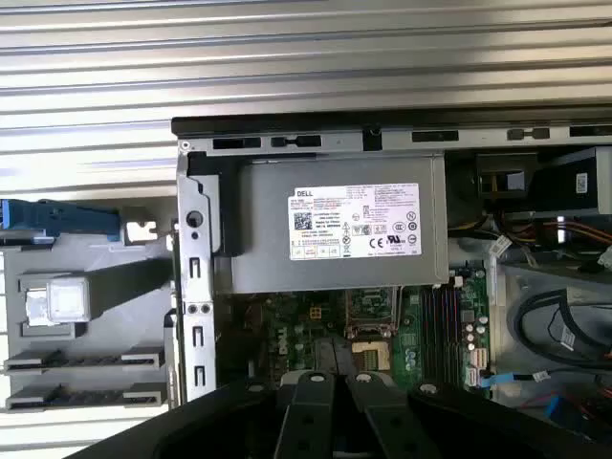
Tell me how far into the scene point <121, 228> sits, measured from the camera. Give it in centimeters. 34cm
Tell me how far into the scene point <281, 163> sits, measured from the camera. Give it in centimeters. 22cm
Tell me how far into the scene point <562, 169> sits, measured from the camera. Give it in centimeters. 25cm
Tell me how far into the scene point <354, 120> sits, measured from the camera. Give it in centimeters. 21cm
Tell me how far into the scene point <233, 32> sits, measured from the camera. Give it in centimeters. 38cm
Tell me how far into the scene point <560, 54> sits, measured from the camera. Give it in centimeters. 38cm
